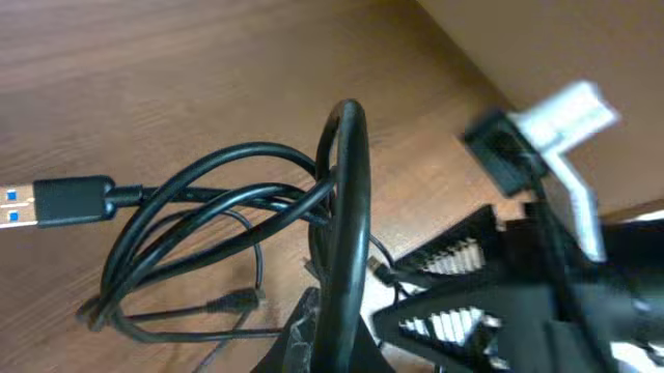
Give the depth of the point at (x=363, y=350) relative to the camera. In centimetres, please. Tell me briefly. 6.2 cm, roughly.
Say the depth of the point at (x=560, y=22). In centimetres, please. Tell me briefly. 67.0 cm or so.
Please compute the straight-line distance between the point at (x=384, y=86) and the point at (x=58, y=148). In centimetres, please. Answer in a sentence. I get 50.7 cm.
Is the point at (x=384, y=86) in front of the point at (x=58, y=148), as seen from the camera? nope
please estimate depth for the point at (x=461, y=51)
In centimetres, please. Answer in a sentence. The depth is 80.8 cm.
